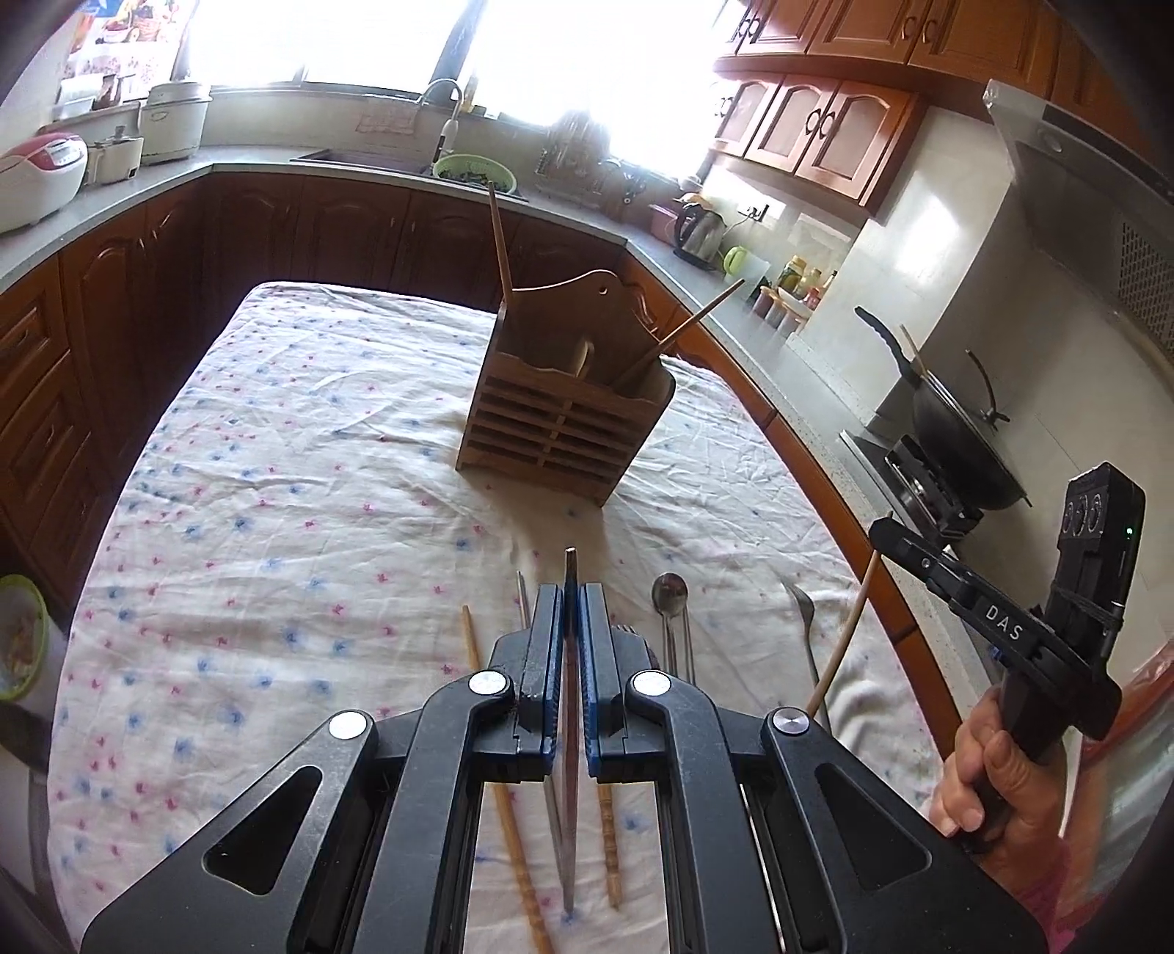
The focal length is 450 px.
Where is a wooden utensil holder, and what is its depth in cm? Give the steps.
Pixel: (544, 425)
Edges: (549, 486), (605, 271)
Span in the image = sqrt((605 - 549)^2 + (486 - 271)^2) = 222 px
Real span: about 19.4 cm
Depth = focal length * real span / span in the image = 450 * 19.4 / 222 = 39.3 cm
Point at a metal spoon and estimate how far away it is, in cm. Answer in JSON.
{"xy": [670, 594], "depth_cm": 35.9}
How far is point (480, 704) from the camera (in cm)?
6.9
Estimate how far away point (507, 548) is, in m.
0.348
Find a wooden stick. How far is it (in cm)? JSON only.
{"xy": [507, 816], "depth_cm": 20.4}
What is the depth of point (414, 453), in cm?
38.1
